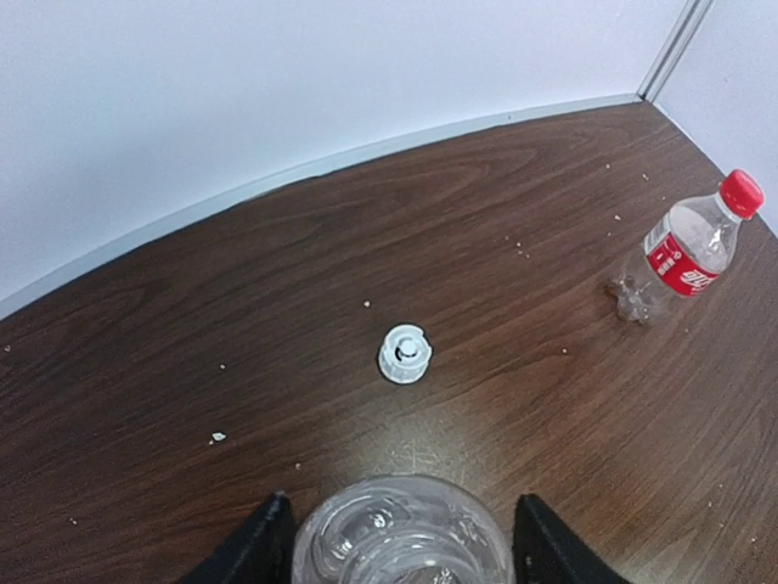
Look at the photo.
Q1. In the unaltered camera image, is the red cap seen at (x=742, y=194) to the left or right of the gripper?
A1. right

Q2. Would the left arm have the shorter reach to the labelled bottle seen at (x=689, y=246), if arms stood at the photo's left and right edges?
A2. no

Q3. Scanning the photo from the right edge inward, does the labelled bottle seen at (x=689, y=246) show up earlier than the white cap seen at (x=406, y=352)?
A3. yes

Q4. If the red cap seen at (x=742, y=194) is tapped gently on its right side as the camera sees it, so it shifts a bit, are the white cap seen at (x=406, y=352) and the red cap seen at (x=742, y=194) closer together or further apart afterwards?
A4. closer together

